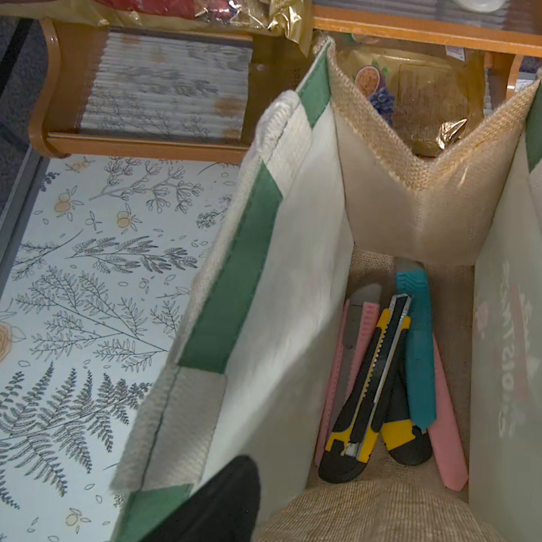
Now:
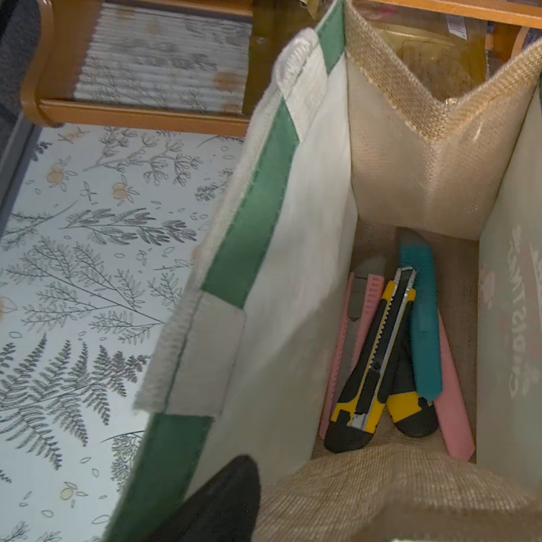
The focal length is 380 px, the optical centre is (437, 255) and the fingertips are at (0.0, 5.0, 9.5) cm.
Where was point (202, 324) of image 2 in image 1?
[179, 398]
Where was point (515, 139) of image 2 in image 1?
[504, 178]
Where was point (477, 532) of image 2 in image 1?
out of view
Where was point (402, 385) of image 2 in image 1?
[396, 413]
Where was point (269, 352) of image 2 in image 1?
[254, 404]
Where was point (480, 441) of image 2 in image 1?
[473, 471]
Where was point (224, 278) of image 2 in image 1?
[202, 349]
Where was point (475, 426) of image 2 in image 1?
[469, 454]
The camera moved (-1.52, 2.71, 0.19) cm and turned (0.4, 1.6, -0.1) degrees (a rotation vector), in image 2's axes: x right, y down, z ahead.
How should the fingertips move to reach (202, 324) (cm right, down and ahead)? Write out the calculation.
Same point in image 1: (179, 398)
Lens distortion: small
Without the rotation = (179, 398) rotated by (-0.4, -1.6, 0.1) degrees = (162, 403)
Disparity in y = 403 - 324 = 79 px
Pixels from centre = 403 - 255 = 148 px
Depth = (focal length · move down - pixels from centre · move ahead) / disparity = (380 · 2.71 - 148 · 0.19) / 79 = (1029.8 - 28.12) / 79 = 1001.68 / 79 = 12.7 cm
Right of the camera = (x - centre x) · depth / focal length = (202 - 437) · 12.7 / 380 = -7.9 cm
Down from the camera = (y - centre y) · depth / focal length = (324 - 255) · 12.7 / 380 = 2.3 cm
Offset = (right, down, depth) - fingertips = (-7.9, 2.3, 12.7) - (0.0, 5.0, 9.5) = (-7.9, -2.7, 3.2) cm
Would the fingertips close on that exact spot? no
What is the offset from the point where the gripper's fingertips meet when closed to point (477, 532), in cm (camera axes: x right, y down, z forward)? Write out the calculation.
Same point in image 1: out of view, so can't triangulate
Depth ≈ 12.2 cm
Right of the camera ≈ 1.3 cm
Down from the camera ≈ 8.3 cm
Offset = (right, down, depth) - fingertips = (1.3, 8.3, 12.2) - (0.0, 5.0, 9.5) = (1.3, 3.3, 2.7) cm
Would the fingertips close on that exact spot? no
